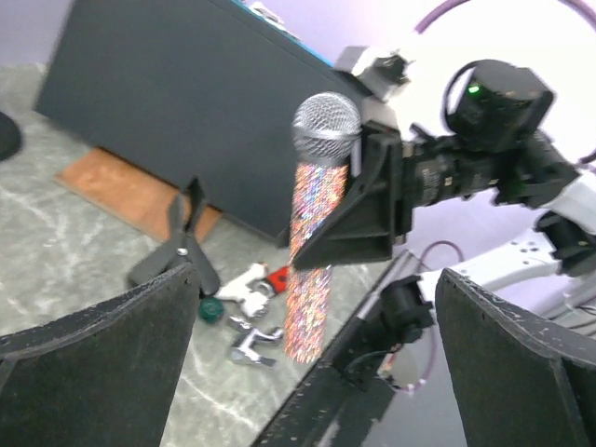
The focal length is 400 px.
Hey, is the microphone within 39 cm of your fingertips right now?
Yep.
